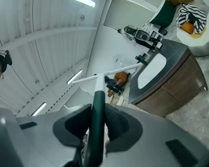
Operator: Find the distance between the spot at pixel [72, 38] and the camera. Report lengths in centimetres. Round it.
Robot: 171 centimetres
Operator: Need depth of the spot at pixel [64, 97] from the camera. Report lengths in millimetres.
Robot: 3715 millimetres
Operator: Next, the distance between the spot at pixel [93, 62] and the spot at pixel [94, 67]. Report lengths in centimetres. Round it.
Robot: 38 centimetres
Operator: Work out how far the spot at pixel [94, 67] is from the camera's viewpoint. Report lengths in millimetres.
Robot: 4137 millimetres
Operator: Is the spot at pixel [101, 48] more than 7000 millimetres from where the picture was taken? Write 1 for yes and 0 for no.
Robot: 0
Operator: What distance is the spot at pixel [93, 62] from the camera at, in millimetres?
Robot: 3870 millimetres
